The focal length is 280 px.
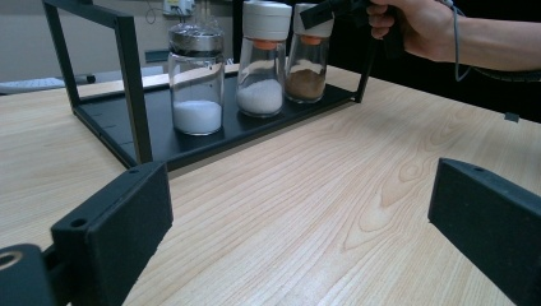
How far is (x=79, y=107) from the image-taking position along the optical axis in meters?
0.366

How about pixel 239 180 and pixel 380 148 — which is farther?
pixel 380 148

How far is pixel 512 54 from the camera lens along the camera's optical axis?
1.157ft

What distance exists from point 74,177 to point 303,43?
1.124ft

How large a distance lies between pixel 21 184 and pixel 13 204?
1.17 inches

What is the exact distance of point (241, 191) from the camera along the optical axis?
0.898 ft

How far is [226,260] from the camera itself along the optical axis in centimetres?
20.3

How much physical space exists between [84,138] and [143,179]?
31.3 centimetres

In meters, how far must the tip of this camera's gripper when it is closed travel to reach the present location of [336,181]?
0.204

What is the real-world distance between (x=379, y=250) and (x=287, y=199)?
92mm

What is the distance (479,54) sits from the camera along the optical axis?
1.204ft

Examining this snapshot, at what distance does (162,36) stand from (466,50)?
5.364ft

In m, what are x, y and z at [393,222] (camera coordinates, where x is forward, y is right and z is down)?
(0.257, 0.114, 0.064)

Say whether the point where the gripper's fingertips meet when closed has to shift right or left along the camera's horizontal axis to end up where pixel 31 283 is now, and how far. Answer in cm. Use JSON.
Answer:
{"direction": "left", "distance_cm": 5.0}

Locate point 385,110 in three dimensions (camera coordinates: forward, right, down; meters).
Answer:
(0.525, 0.219, -0.083)

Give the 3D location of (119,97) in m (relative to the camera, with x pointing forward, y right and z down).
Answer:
(0.409, -0.224, -0.083)

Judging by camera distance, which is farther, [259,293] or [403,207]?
[403,207]

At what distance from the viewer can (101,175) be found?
27.2 centimetres

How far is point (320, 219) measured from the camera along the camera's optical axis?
250mm

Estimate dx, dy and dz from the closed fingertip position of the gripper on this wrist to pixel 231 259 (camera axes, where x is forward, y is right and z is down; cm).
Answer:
(9.0, -3.8, 7.0)

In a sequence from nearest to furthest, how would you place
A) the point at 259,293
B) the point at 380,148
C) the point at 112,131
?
the point at 259,293
the point at 112,131
the point at 380,148

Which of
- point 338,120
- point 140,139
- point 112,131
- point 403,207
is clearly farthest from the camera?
point 338,120

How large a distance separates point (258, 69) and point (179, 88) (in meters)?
0.114

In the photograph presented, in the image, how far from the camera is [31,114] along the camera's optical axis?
0.370 meters

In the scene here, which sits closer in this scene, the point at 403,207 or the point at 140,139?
the point at 140,139

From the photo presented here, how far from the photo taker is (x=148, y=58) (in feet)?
5.350

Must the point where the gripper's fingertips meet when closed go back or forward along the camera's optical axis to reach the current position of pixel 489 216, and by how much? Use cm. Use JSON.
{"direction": "back", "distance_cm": 4.0}
